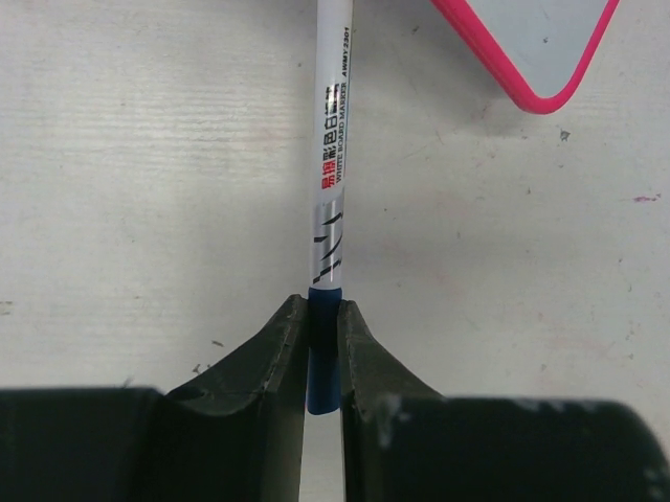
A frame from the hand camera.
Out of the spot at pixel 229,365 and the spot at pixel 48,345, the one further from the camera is the spot at pixel 48,345.
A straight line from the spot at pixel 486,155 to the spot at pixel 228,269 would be 13 centimeters long.
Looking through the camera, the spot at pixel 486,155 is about 21 centimeters away.
